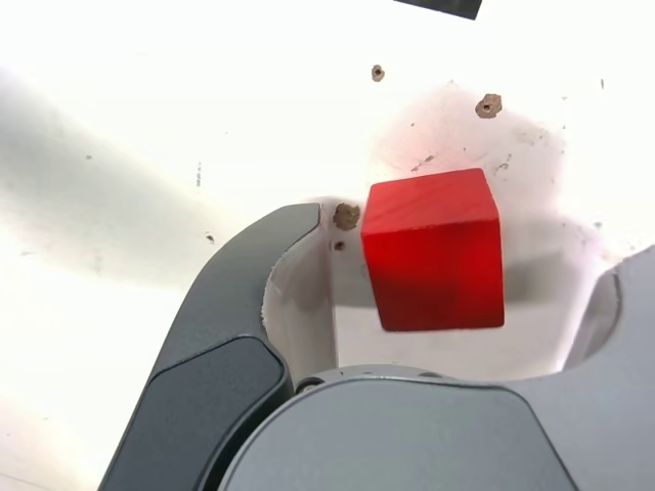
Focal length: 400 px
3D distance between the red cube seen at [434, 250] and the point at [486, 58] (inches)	2.5
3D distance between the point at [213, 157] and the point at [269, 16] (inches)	2.2
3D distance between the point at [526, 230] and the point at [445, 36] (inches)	3.0
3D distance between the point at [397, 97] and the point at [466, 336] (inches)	4.3
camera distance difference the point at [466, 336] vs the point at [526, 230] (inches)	1.2
